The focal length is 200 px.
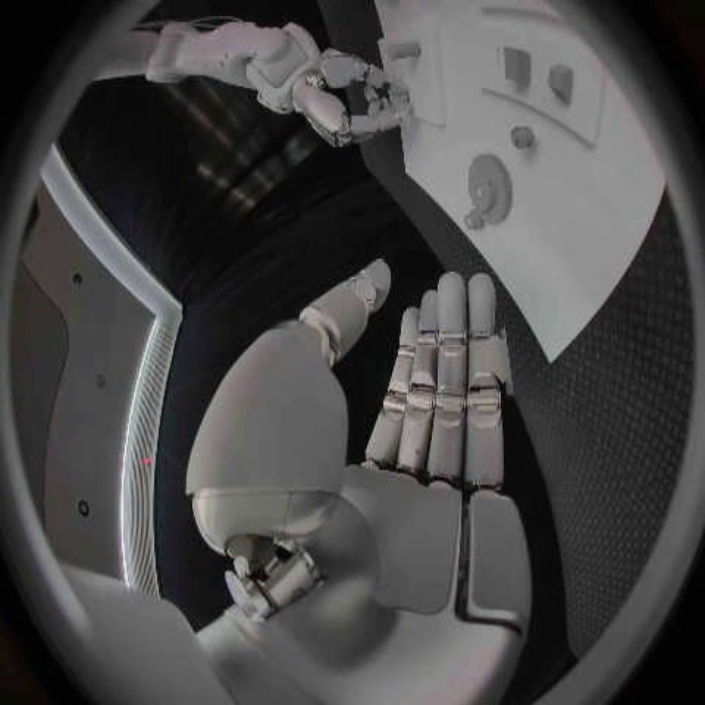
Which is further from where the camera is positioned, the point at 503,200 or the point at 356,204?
the point at 356,204

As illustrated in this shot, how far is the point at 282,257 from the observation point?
3.868ft

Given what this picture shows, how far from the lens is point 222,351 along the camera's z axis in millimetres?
984

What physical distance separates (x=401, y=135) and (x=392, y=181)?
16.4cm

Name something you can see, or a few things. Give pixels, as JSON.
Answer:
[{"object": "board", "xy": [617, 250]}]

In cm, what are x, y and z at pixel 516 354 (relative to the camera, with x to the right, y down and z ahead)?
(22.3, 0.4, 21.7)

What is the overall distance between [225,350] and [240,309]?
0.744 ft

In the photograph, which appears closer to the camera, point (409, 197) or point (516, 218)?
point (516, 218)

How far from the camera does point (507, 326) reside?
224 mm

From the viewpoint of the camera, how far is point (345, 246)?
1126 mm

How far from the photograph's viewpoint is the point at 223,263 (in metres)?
1.26

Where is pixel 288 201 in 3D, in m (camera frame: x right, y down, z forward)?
(-0.510, -0.913, 1.285)

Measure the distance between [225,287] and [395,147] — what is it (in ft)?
4.33

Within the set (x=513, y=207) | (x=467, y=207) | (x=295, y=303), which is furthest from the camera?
(x=295, y=303)

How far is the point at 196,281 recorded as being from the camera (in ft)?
3.79

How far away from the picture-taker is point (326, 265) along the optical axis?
1.09 meters

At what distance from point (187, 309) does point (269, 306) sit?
0.84 m

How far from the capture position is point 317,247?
3.809ft
